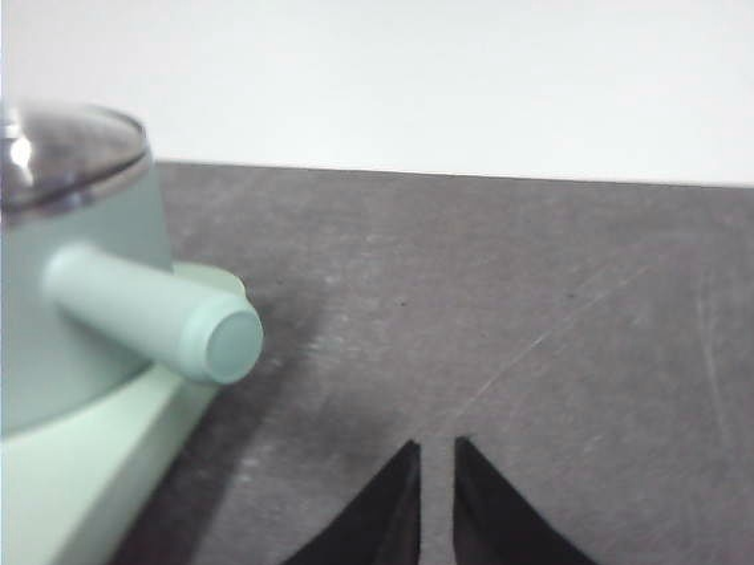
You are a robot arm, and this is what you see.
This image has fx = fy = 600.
- my fingertips and the pot at pixel (73, 318), less than 300 millimeters apart?
- yes
